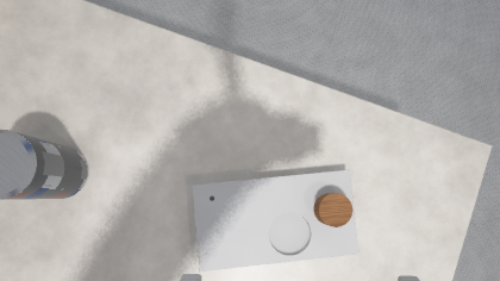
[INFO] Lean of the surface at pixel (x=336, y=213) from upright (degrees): 90
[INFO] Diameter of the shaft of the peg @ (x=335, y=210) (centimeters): 4
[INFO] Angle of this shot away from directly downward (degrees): 9
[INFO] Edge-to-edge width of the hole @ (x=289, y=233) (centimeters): 5
